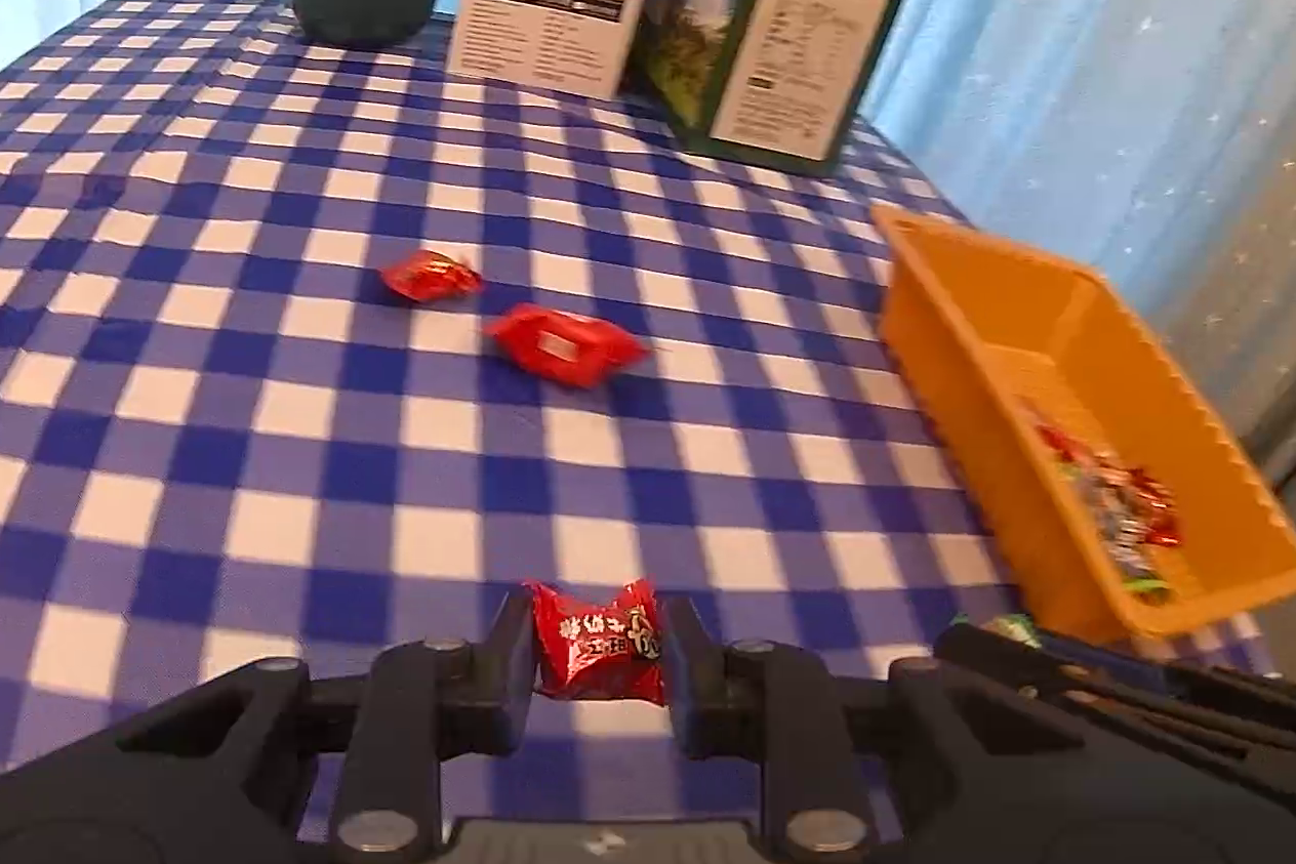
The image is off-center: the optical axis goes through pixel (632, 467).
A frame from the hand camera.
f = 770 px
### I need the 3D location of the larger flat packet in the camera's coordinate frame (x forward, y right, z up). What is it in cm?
(30.4, -1.5, 3.3)

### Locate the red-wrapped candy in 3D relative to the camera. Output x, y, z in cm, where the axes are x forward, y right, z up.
(13.2, -0.1, -3.8)

